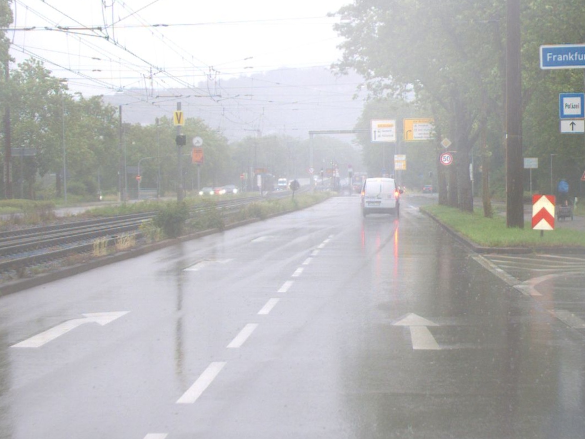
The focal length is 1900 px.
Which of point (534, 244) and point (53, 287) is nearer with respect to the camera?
point (53, 287)

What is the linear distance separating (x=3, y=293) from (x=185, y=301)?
27.5 m

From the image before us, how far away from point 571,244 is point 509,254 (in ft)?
4.60

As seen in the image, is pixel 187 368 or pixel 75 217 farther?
pixel 75 217

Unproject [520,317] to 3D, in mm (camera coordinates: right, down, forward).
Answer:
(5362, 2276, 44576)

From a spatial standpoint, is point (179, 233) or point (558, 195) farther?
point (179, 233)

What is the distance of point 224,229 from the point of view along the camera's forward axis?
5635cm

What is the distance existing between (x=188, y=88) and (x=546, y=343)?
578 inches

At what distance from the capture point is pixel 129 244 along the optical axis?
1533 inches

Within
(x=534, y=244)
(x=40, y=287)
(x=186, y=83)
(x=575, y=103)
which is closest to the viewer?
(x=40, y=287)

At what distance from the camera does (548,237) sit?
41.1 m

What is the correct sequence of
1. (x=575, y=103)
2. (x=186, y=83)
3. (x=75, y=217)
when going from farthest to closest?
1. (x=75, y=217)
2. (x=186, y=83)
3. (x=575, y=103)

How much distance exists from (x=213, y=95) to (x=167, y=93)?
123 cm

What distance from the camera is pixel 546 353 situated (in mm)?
41096

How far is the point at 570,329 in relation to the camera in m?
41.2

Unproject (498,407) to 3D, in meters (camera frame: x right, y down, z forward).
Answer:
(4.84, 4.40, 44.63)

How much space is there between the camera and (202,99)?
51.6 meters

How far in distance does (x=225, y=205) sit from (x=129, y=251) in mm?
21558

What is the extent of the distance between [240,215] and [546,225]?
18683mm

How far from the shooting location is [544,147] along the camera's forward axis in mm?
44501

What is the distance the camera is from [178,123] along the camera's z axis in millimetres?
51628

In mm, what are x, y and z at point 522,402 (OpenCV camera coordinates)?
(5403, 4260, 44596)

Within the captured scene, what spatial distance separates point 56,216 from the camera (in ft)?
243
